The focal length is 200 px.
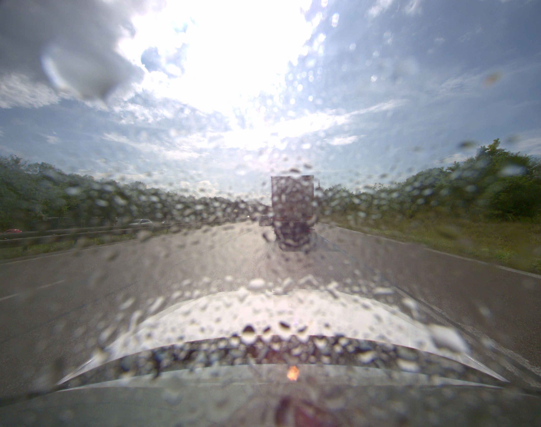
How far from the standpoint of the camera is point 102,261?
22.3 ft

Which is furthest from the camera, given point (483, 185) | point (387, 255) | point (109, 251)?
point (483, 185)

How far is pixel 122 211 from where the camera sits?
48.3 m

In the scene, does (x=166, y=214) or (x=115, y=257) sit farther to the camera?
(x=166, y=214)

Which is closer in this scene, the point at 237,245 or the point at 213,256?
the point at 213,256

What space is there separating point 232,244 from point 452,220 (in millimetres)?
17340

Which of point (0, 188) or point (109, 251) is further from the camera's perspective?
point (0, 188)

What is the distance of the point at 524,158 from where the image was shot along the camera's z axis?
1463cm

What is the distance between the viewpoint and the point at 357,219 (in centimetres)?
3605

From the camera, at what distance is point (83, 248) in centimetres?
1009

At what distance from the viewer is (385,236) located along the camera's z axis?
12949 millimetres

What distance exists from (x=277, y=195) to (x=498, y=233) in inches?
507

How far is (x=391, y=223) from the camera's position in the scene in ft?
78.0

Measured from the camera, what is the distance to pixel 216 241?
11688 mm

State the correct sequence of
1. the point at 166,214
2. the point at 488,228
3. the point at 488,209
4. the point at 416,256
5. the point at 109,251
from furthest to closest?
1. the point at 166,214
2. the point at 488,209
3. the point at 488,228
4. the point at 109,251
5. the point at 416,256

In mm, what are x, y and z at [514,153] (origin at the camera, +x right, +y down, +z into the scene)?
(18212, -4426, 15341)

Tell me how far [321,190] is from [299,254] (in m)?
5.19

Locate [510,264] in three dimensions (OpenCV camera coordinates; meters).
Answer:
(6.70, 1.46, 5.75)

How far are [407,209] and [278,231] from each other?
65.3 feet

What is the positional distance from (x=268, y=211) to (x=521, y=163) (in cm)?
1874

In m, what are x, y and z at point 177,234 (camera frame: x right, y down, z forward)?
(-8.05, 1.80, 16.81)

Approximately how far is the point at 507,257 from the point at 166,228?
20.2 metres

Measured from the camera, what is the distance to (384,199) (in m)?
31.5
